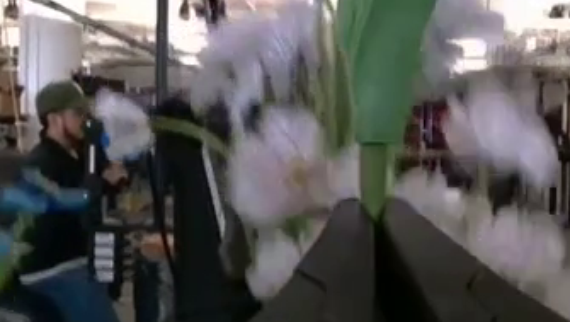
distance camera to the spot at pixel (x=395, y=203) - 0.10 m.
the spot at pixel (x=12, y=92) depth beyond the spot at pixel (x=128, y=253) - 2.96 m.
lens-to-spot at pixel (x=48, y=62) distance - 5.03 m.
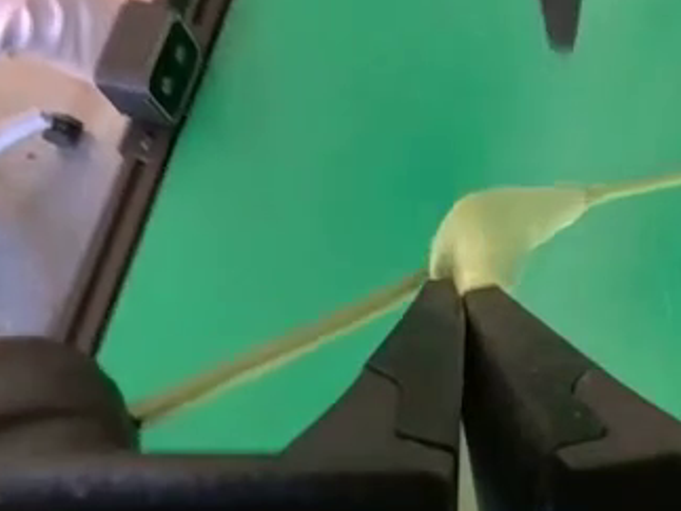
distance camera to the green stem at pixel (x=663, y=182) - 0.34 m.
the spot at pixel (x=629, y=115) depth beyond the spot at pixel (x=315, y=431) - 0.28 m.
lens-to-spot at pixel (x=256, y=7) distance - 0.37 m.
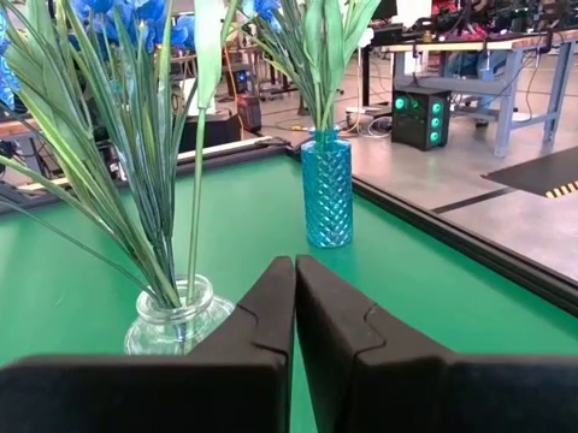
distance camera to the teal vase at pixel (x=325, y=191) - 0.44 m.
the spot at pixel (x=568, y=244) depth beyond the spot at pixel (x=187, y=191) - 1.36 m.
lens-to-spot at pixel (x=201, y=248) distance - 0.48 m.
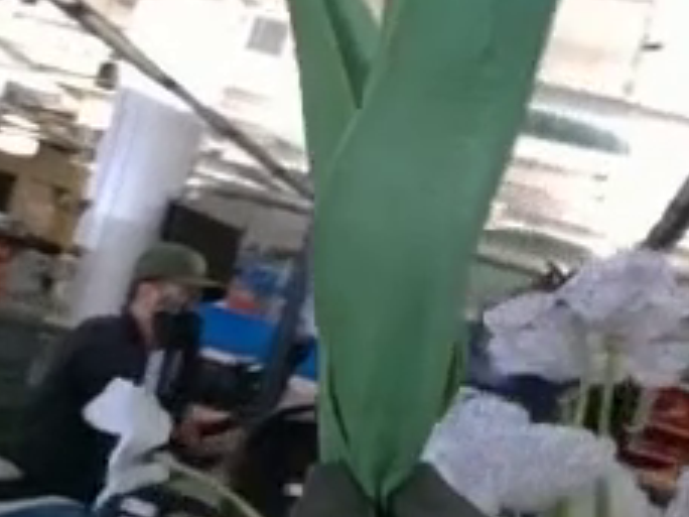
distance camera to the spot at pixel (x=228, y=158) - 5.38 m.
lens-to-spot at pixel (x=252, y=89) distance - 5.36 m.
